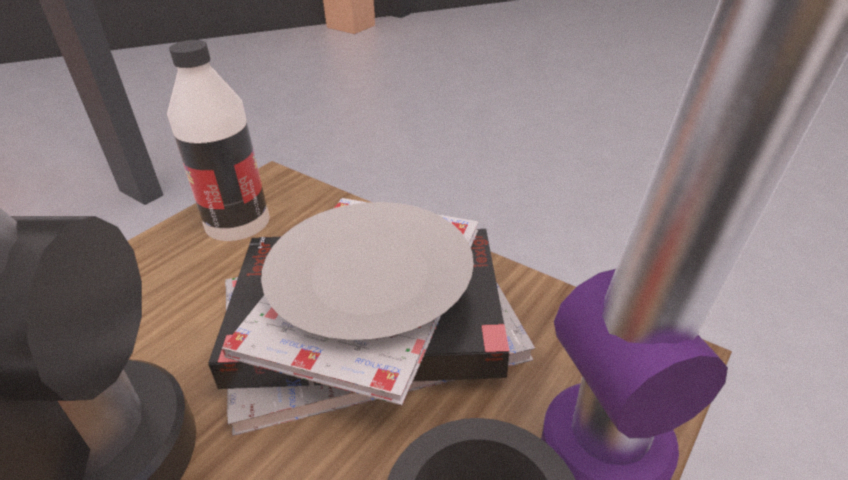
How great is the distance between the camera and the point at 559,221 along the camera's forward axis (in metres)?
1.67

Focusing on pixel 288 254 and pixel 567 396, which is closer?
pixel 567 396

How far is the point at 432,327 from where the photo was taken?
1.308ft

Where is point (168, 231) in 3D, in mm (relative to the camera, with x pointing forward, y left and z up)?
(572, 255, 9)

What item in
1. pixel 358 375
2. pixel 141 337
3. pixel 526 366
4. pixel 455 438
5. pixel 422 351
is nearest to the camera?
pixel 455 438

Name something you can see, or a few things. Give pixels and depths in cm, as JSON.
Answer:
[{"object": "plate", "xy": [367, 270], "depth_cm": 43.1}]

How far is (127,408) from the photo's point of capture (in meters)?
0.34

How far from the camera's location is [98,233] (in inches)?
11.35

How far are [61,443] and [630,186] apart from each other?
1750 mm

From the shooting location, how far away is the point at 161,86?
255.6cm

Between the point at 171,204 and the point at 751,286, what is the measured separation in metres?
1.67

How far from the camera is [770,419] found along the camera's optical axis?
113.1 cm

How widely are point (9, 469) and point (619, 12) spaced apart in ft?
11.51

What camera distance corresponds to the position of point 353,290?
0.41 metres

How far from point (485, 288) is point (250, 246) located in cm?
20.1

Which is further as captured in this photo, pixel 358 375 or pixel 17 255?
pixel 358 375

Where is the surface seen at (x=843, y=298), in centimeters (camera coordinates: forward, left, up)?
(138.9, -101.9, -14.2)

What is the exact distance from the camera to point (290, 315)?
0.38 metres
